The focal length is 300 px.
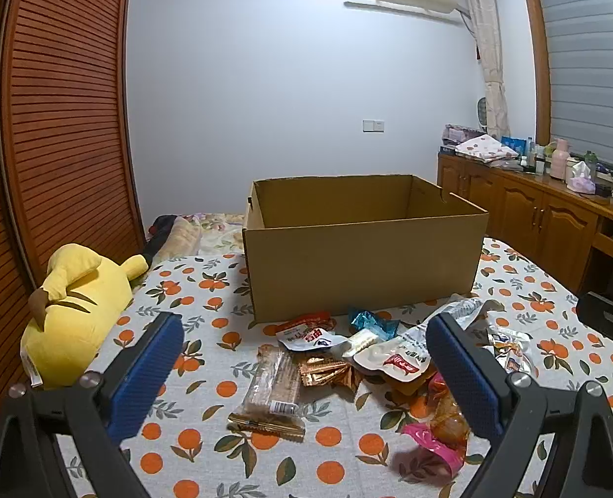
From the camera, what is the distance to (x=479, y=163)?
5.679 ft

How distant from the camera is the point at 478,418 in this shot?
6.7 centimetres

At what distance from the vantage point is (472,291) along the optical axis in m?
0.395

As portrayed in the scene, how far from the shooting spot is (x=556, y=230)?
1.125m

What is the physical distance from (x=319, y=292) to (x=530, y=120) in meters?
2.155

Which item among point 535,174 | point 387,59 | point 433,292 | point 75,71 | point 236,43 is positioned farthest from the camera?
point 387,59

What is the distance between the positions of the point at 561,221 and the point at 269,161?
6.311 feet

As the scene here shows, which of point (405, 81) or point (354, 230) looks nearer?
point (354, 230)

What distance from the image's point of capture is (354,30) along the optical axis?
177.1cm

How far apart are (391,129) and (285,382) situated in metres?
2.248

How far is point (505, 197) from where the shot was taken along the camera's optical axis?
4.998 ft

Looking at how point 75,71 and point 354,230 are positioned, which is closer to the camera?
point 354,230

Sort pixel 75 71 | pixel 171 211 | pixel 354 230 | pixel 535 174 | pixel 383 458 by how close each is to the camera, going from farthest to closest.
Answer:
pixel 171 211, pixel 535 174, pixel 75 71, pixel 354 230, pixel 383 458

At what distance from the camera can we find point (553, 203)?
1.137m

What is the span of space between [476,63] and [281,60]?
166.1 centimetres

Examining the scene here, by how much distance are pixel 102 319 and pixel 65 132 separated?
2.037 feet

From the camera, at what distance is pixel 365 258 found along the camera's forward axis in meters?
0.334

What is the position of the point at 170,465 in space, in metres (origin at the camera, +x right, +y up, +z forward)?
(-0.108, -0.176, 0.178)

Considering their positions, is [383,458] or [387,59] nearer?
[383,458]

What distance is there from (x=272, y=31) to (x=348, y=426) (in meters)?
2.269

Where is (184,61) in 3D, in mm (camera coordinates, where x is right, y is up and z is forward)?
(-878, 1326, 1727)

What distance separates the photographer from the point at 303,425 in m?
0.222

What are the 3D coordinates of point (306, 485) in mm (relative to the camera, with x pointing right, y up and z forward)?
(0, -176, 173)
